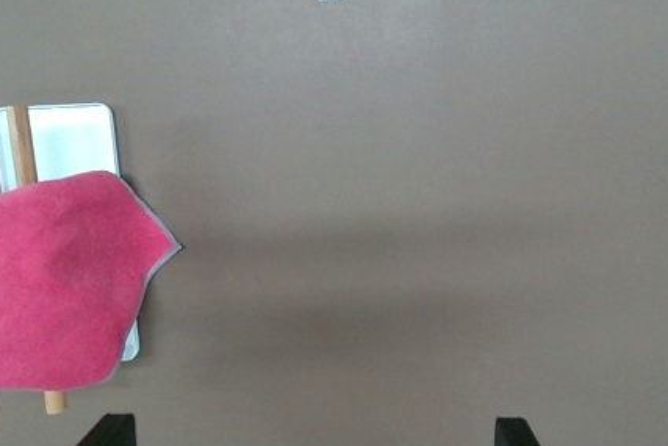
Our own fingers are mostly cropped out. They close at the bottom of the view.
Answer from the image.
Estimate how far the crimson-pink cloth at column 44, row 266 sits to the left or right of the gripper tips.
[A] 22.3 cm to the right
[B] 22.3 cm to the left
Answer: B
